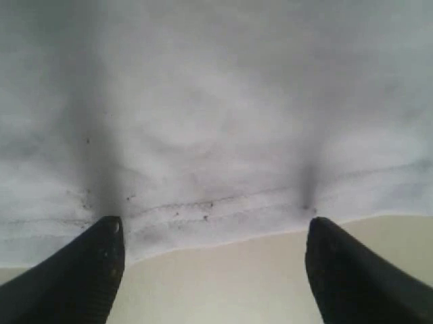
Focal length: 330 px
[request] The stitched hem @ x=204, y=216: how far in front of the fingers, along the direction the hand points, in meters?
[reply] 0.019
